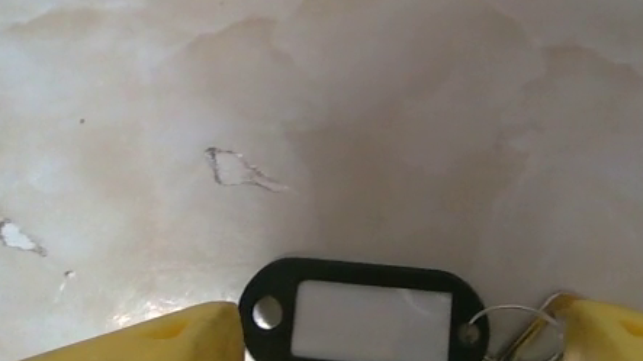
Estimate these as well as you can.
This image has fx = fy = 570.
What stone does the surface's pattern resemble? marble
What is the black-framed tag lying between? two yellow gripper fingers
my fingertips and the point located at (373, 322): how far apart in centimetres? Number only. 2.1
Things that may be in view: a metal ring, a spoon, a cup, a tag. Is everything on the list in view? no
